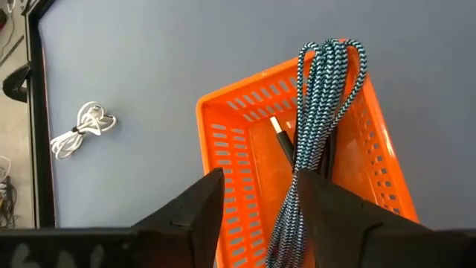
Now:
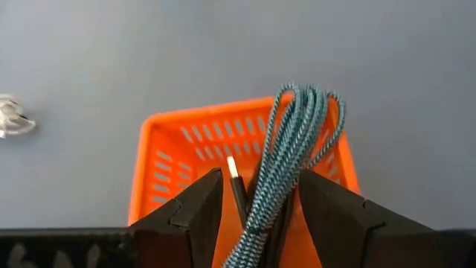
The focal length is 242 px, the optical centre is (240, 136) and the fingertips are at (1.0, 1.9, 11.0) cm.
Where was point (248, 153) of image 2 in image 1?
[288, 108]
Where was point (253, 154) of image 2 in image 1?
[293, 107]
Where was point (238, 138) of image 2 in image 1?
[276, 97]
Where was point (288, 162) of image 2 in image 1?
[319, 114]
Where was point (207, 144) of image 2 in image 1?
[251, 108]
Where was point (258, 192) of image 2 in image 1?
[299, 143]
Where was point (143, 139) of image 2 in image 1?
[199, 118]
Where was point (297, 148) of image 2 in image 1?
[324, 101]
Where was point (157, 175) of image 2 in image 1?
[217, 143]
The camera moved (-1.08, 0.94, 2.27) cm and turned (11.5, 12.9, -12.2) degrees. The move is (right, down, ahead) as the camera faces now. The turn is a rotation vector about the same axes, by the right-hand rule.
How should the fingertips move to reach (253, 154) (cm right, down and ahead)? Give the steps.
Same point in image 1: (293, 107)
Lens distortion: small
With the camera's turn undone = (293, 107) rotated by (-11.5, -12.9, 12.2) degrees = (238, 162)
Shift in x = 238 − 253 = -15 px
Pixels from centre = 238 − 240 = -2 px
Depth = (focal length × move right − pixels from centre × move ahead) / shift = (242 × (-1.08) − (-2) × 2.27) / (-15) = (-261.36 − (-4.54)) / (-15) = -256.82 / (-15) = 17.1 cm
Right of the camera = (x − centre x) × depth / focal length = (253 − 240) × 17.1 / 242 = 0.9 cm
Down from the camera = (y − centre y) × depth / focal length = (154 − 136) × 17.1 / 242 = 1.3 cm
From the fingertips = (right, down, depth) − fingertips = (0.9, 1.3, 17.1) − (1.0, 1.9, 11.0) = (-0.1, -0.6, 6.1) cm
If I closed now, would that point be between the fingertips? no
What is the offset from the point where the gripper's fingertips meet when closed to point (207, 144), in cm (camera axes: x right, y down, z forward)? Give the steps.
Same point in image 1: (251, 108)
Lens distortion: small
With the camera's turn undone = (251, 108) rotated by (-11.5, -12.9, 12.2) degrees = (197, 154)
Shift in x = 197 − 207 = -10 px
Pixels from centre = 197 − 240 = -43 px
Depth = (focal length × move right − pixels from centre × move ahead) / shift = (242 × (-1.08) − (-43) × 2.27) / (-10) = (-261.36 − (-97.61)) / (-10) = -163.75 / (-10) = 16.4 cm
Right of the camera = (x − centre x) × depth / focal length = (207 − 240) × 16.4 / 242 = -2.2 cm
Down from the camera = (y − centre y) × depth / focal length = (144 − 136) × 16.4 / 242 = 0.5 cm
From the fingertips = (right, down, depth) − fingertips = (-2.2, 0.5, 16.4) − (1.0, 1.9, 11.0) = (-3.2, -1.4, 5.4) cm
If I closed now, would that point be between the fingertips? no
